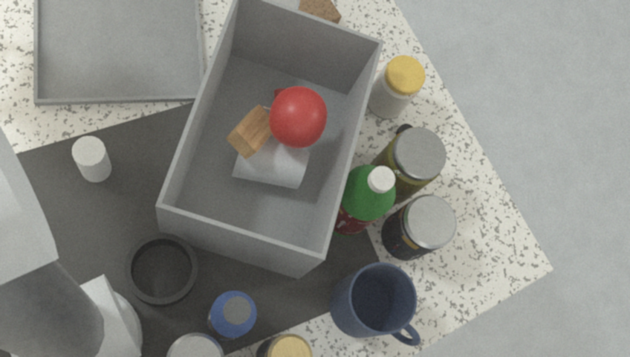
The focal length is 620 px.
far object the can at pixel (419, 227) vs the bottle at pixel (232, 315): the can
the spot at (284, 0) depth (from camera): 841 mm
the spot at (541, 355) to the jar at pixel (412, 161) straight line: 1269 mm
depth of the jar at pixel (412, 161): 812 mm
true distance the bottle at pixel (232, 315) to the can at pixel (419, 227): 275 mm
